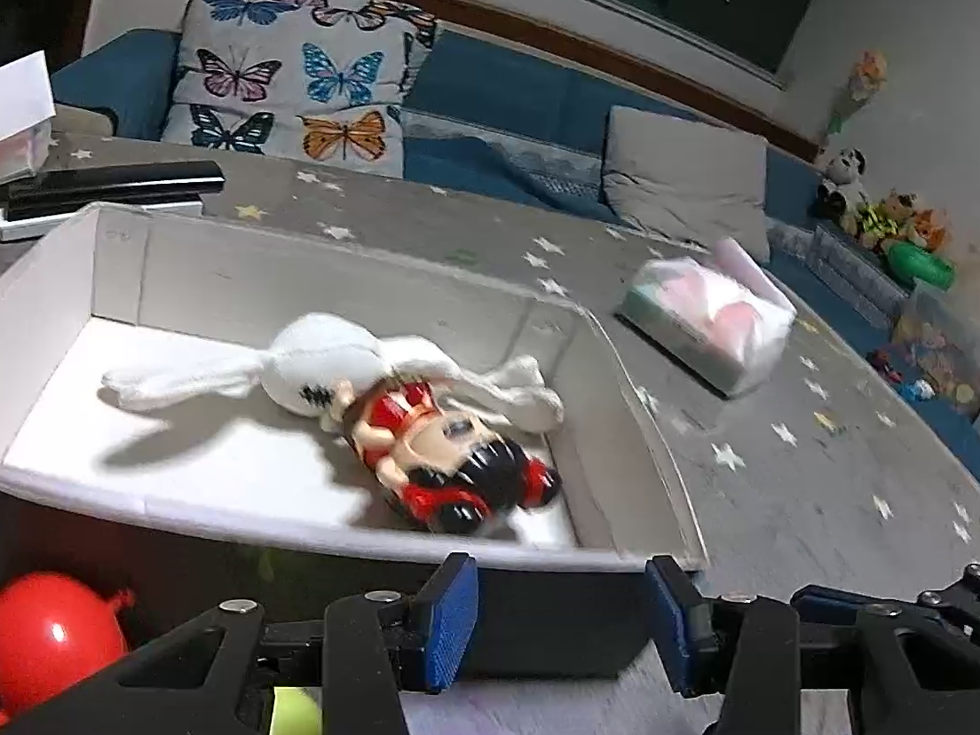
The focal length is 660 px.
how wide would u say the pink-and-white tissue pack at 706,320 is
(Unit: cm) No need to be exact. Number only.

13

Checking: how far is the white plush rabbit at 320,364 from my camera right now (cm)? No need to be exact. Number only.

29

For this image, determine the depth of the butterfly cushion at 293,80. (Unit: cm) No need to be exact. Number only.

136

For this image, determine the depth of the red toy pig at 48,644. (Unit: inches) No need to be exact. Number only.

5

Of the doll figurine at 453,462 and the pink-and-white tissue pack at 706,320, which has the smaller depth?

doll figurine

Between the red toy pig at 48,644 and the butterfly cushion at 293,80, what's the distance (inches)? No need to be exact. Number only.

63

